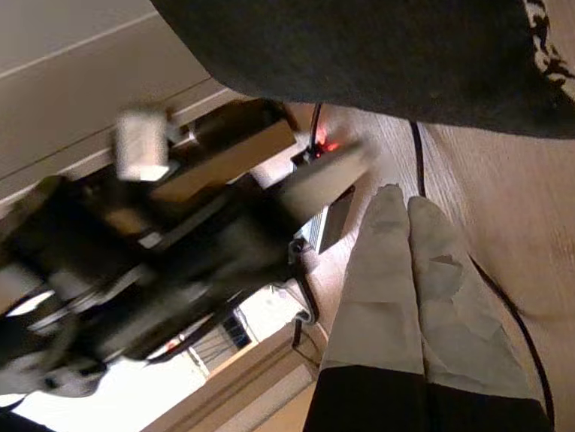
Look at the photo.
dist the surface at (338, 220) to the surface at (321, 266) (inches)? Just the number. Answer: 10.5
How far is the surface at (348, 214) to the surface at (10, 57) (inches)? Just the number. Answer: 20.6
Out of the surface at (10, 57) and the surface at (321, 266), which is closer in? Answer: surface at (10, 57)
I need to know which is nearer the camera, the surface at (560, 250) or the surface at (285, 341). Answer: surface at (560, 250)
